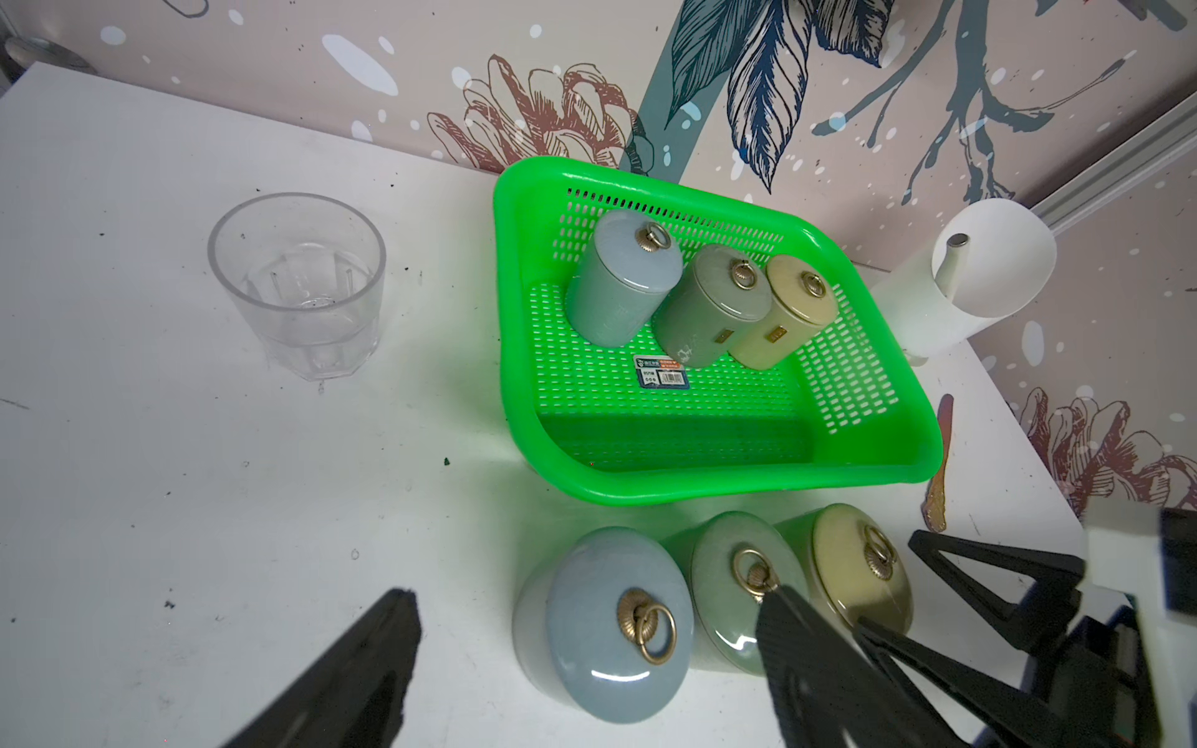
From end to end, how long is the grey-green tea canister at (629,268)? Reply in plain English.
A ruler laid along the grey-green tea canister at (629,268) would read about 10.6 cm.
Determine whether the grey-green tea canister at (629,268) is narrower than 20 cm.
yes
Work out how far the sage-green canister at (721,300) is from the camera's viewpoint. Reply in plain English.
Relative to the camera, the sage-green canister at (721,300) sits at a depth of 33.3 cm.
How far is the sage-green canister at (721,300) from the grey-green tea canister at (629,268)? Reply in plain English.
A straight line from the sage-green canister at (721,300) to the grey-green tea canister at (629,268) would be 8.1 cm long.
Who's farther from the camera here, the grey-green tea canister at (629,268) or the green basket at (825,422)? Reply in plain English.
Depth comparison of the grey-green tea canister at (629,268) and the green basket at (825,422): the farther is the green basket.
